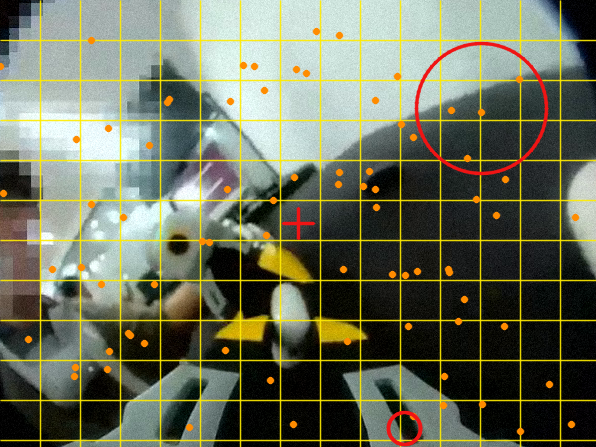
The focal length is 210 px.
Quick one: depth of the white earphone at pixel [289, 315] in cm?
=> 10.1
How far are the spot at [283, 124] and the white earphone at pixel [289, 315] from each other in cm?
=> 137.0
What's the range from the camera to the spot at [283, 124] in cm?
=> 128.1
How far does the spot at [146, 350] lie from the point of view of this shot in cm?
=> 23.9
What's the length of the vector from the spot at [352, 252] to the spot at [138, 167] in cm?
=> 105.5
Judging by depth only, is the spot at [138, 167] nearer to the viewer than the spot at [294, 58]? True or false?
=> False
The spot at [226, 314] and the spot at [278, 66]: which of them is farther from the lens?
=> spot at [278, 66]
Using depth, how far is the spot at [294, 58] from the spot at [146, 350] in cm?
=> 99.1
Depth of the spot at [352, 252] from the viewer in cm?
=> 18.6
